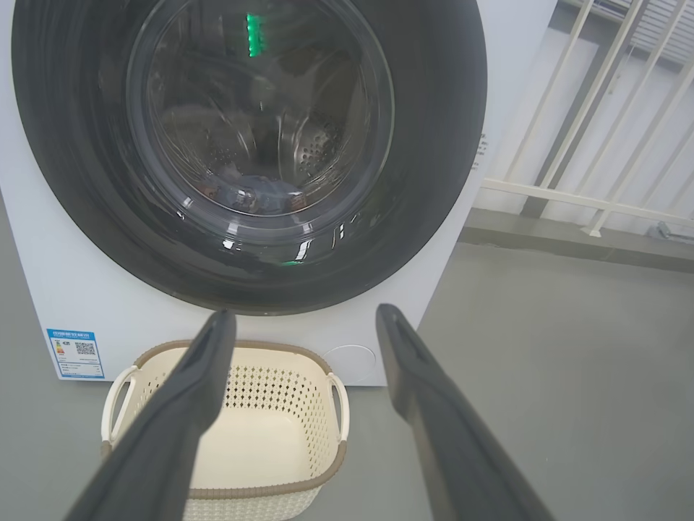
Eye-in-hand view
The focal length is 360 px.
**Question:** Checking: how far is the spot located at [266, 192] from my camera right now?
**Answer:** ~46.2 cm

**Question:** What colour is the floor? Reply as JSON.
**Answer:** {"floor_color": "grey"}

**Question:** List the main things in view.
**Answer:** Washing machine, basket, railing, gripper fingers, label

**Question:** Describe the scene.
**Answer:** A white front-loading washing machine with a large dark round door stands on a grey floor. A cream basket with a brown rim sits in front of it, between two dark gripper fingers. A white railing is visible at the upper right.

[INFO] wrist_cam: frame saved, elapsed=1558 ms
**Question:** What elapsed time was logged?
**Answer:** 1558 ms

